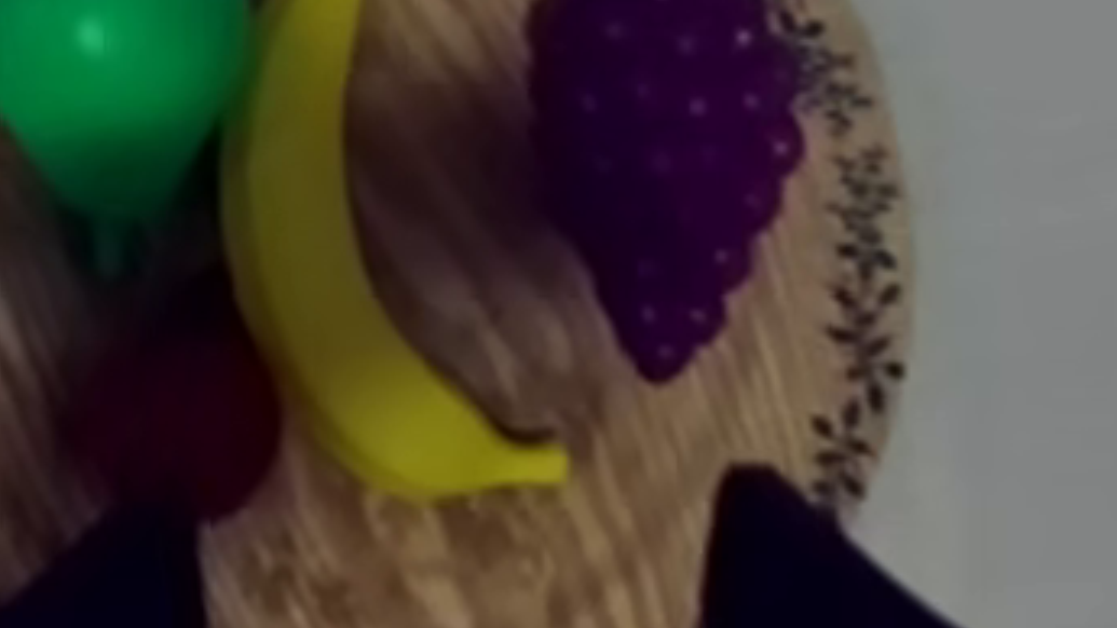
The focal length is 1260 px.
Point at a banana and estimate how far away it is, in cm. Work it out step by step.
Pixel: (406, 432)
Edge pixels: (259, 21), (448, 493)
Apparent size = sqrt((448 - 259)**2 + (493 - 21)**2) = 508 px
True size ~ 12.2 cm
Depth = focal length * true size / apparent size = 1260 * 12.2 / 508 = 30.3 cm
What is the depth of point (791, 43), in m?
0.337
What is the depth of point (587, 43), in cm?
29.3
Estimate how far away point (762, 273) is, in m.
0.344
